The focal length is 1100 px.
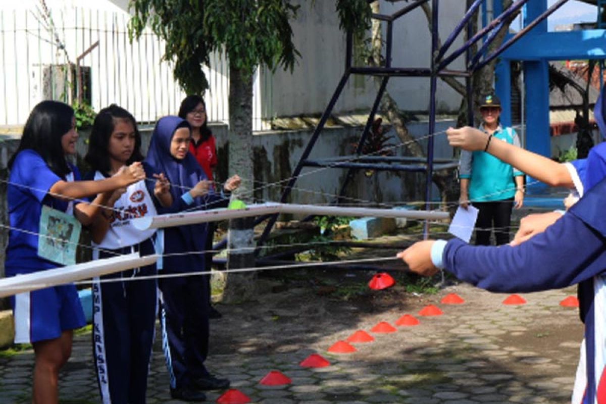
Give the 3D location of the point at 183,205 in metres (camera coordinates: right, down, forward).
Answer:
(-0.70, 0.02, 6.48)

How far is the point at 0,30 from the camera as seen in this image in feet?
36.0

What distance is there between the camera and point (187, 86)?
984 cm

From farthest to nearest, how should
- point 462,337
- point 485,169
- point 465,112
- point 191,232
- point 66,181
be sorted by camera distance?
point 465,112
point 485,169
point 462,337
point 191,232
point 66,181

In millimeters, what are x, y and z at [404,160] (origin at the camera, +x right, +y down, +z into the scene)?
(990, -405, 10727)

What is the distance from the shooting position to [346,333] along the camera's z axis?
28.0 feet

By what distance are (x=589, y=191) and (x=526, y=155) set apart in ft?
3.46

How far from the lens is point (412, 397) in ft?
21.6

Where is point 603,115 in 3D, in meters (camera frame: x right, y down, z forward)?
(0.90, -0.26, 3.30)

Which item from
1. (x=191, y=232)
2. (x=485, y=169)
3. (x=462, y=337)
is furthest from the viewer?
(x=485, y=169)

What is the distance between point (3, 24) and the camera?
10922mm

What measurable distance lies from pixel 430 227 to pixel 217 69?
3.61 metres

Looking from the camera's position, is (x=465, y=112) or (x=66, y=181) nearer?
(x=66, y=181)

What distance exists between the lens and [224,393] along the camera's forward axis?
22.0 feet

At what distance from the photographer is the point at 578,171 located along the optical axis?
3830 millimetres

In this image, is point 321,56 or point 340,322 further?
point 321,56

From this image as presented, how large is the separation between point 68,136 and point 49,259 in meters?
0.64

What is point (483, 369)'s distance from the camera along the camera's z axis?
720 centimetres

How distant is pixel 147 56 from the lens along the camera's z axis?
39.1 feet

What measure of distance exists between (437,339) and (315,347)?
908 millimetres

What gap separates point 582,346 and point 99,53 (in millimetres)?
8670

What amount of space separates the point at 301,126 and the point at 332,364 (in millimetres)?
6937
